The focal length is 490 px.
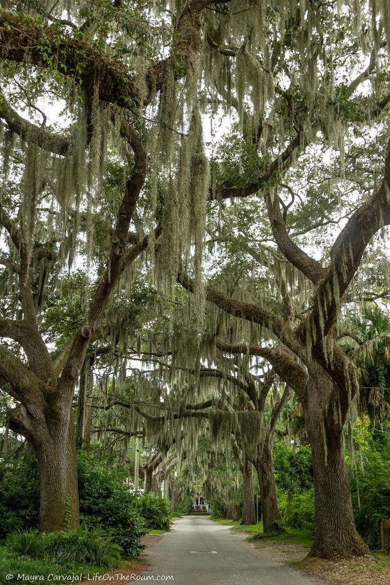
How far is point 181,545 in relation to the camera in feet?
43.0

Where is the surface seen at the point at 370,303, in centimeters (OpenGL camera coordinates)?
(488, -29, -1360)

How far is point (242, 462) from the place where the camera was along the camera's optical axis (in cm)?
2011

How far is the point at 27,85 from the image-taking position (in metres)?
7.84

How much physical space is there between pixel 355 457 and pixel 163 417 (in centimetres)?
553

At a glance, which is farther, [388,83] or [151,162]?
[388,83]

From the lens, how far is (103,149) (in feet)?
20.8

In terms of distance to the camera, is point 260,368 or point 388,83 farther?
point 260,368

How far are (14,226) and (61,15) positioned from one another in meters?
3.69

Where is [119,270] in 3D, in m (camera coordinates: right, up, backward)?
(-1.24, 0.36, -8.06)

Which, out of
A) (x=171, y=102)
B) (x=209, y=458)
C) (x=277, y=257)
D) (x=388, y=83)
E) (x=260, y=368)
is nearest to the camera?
(x=171, y=102)

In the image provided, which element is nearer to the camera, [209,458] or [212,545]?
[212,545]

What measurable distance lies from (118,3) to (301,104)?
132 inches

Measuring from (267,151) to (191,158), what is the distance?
343cm

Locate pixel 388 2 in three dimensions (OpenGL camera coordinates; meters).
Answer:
(2.17, 3.26, -5.51)

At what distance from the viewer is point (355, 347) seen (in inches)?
482

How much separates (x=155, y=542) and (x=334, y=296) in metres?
10.2

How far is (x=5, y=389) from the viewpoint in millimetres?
8703

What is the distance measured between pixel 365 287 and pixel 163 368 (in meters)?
5.71

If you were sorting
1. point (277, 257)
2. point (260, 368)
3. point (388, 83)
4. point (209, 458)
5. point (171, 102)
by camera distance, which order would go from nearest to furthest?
point (171, 102)
point (388, 83)
point (277, 257)
point (260, 368)
point (209, 458)

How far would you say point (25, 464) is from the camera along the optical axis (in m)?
9.49

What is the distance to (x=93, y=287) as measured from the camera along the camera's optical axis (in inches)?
448

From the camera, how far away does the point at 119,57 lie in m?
5.80
